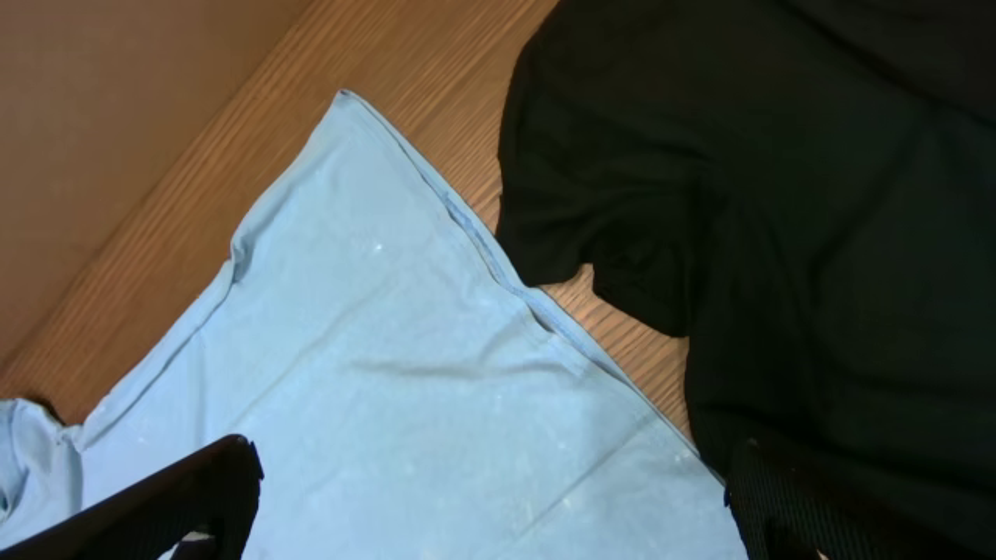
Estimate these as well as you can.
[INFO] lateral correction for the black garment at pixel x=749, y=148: Right 17.9cm
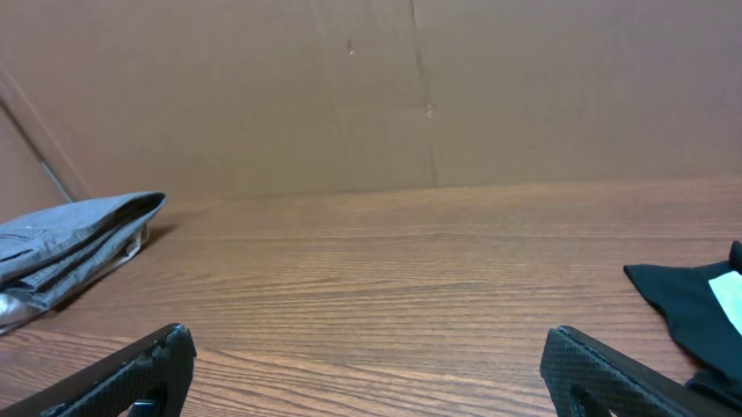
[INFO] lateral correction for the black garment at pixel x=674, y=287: Right 26.8cm
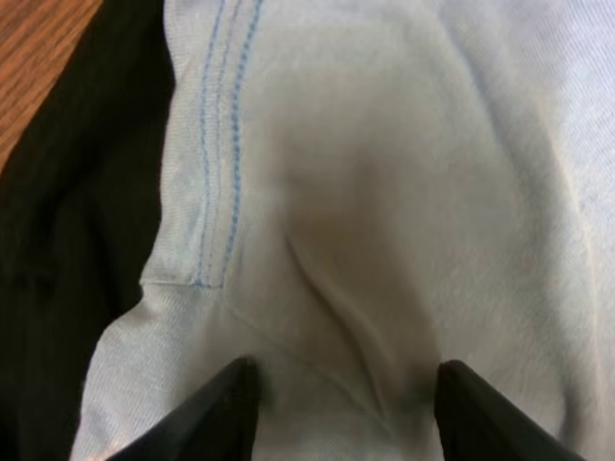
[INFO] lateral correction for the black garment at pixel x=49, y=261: Left 7.4cm
